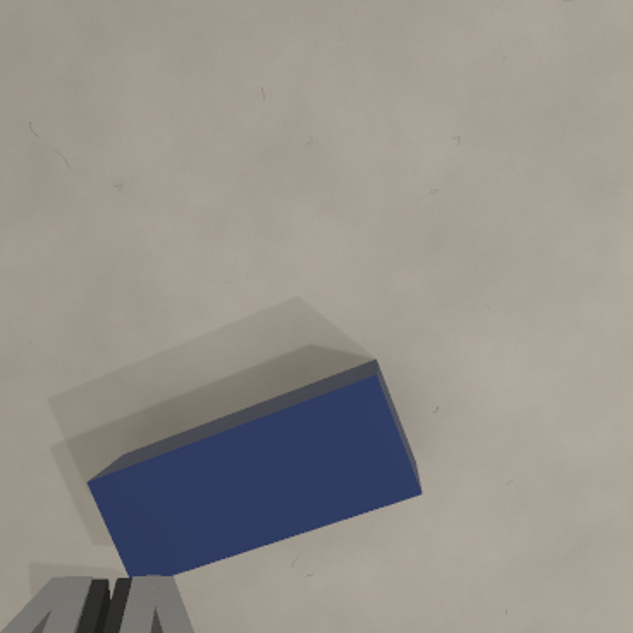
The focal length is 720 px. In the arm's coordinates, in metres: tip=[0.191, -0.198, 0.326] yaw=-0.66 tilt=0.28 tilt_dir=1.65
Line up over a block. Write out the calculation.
Block: pixel (258, 475)
Where the gripper would land: (306, 362)
Gap right in the image ≈ -0.013 m
Gap up in the image ≈ -0.038 m
Image right, in the arm's axes = (cos(yaw), sin(yaw)) = (cos(-0.66), sin(-0.66)) = (0.790, -0.613)
Image up, in the arm's axes = (-sin(yaw), cos(yaw)) = (0.613, 0.790)
Move = gap right × image right + gap up × image up = -0.013 × (0.790, -0.613) + (-0.038) × (0.613, 0.790) = (-0.034, -0.022) m
New position = tip + move = (0.191, -0.198) + (-0.034, -0.022) = (0.157, -0.220) m
Length of the move = √((-0.034)² + (-0.022)²) = 0.040 m
Lined up before moving (within 0.02 m)? 0.040 ≥ 0.02, so no
